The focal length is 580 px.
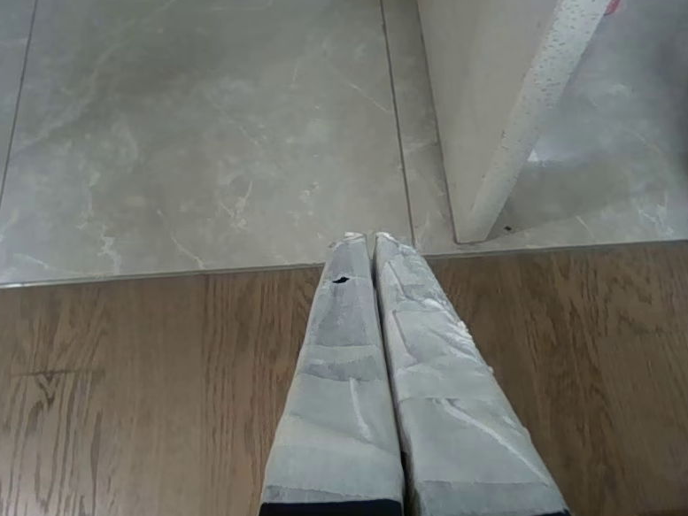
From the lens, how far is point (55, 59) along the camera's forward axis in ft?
3.118

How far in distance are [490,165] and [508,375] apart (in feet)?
0.906

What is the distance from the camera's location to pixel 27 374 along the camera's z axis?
72.3 cm

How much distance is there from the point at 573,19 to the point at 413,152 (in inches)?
17.06

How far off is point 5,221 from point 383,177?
0.557m

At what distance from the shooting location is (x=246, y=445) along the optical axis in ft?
2.276

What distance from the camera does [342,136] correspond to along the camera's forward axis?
894 mm

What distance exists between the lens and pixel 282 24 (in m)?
0.989

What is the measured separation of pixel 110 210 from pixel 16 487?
1.274 ft

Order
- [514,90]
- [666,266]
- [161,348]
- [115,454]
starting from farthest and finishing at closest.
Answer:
[666,266]
[161,348]
[115,454]
[514,90]

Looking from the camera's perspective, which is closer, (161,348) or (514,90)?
(514,90)

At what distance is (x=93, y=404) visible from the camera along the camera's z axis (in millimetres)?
709

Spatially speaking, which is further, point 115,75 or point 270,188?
point 115,75

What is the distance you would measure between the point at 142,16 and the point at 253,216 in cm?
45.0

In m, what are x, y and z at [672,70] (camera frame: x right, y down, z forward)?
(0.523, -0.298, 0.951)

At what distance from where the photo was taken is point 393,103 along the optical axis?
0.921 m

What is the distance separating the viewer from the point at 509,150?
1.999ft

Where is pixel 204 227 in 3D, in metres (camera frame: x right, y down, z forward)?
(-0.202, -0.042, 0.822)

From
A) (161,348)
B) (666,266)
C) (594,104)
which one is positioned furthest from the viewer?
(594,104)

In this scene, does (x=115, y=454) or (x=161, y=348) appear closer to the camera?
(x=115, y=454)

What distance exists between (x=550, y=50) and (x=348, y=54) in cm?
53.2

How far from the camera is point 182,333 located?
0.754 m

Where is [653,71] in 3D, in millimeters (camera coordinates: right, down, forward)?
(491, -297, 949)
